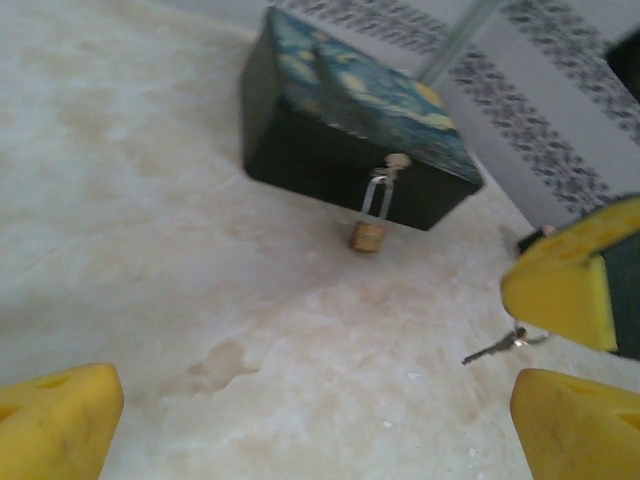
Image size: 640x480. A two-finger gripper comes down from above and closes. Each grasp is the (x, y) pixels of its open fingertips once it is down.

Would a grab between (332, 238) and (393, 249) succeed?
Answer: Yes

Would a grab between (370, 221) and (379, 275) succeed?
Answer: No

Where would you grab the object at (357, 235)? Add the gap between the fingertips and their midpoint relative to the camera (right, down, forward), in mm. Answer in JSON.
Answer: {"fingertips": [[331, 232], [391, 251]], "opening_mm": 71, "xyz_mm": [48, -1, 382]}

